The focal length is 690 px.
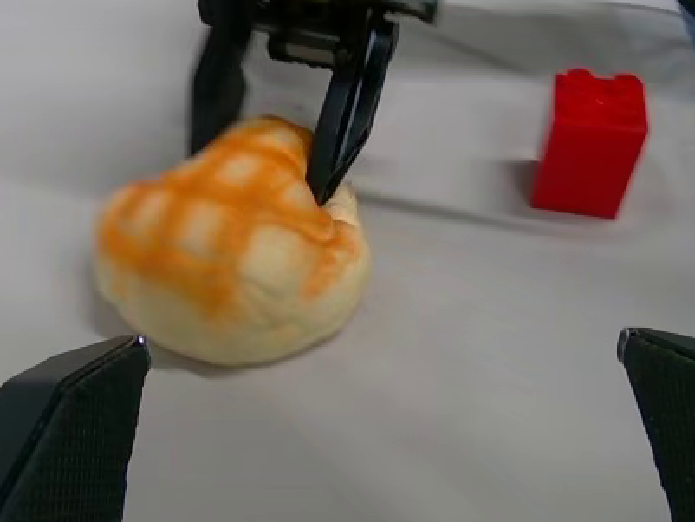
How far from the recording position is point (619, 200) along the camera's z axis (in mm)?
229

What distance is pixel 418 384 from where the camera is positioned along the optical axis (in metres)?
0.180

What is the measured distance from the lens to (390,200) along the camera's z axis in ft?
0.766

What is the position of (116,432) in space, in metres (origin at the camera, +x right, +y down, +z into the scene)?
(-0.030, 0.022, 0.086)

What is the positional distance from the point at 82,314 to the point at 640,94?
0.190 meters

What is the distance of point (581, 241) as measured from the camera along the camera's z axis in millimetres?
224

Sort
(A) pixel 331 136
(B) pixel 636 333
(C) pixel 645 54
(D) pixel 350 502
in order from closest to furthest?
(B) pixel 636 333, (D) pixel 350 502, (A) pixel 331 136, (C) pixel 645 54

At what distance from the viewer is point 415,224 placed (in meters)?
0.226

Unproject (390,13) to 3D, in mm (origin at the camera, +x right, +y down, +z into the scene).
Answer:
(14, -78, 223)

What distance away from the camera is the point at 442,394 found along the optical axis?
6.97 inches

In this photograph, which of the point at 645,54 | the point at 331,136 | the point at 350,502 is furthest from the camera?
the point at 645,54

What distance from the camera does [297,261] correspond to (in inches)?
7.22

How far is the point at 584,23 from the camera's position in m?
0.334

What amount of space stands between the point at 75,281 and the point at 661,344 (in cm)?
17.1

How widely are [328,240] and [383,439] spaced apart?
5.9 centimetres

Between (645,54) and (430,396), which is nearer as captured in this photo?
(430,396)

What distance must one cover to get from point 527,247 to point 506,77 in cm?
10.4

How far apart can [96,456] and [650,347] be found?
2.94 inches

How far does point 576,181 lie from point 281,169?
0.098 meters

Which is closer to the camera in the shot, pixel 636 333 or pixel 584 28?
pixel 636 333

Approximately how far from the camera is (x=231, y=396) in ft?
0.582

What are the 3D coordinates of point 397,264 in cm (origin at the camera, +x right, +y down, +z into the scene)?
(1.5, 0.1, 21.3)
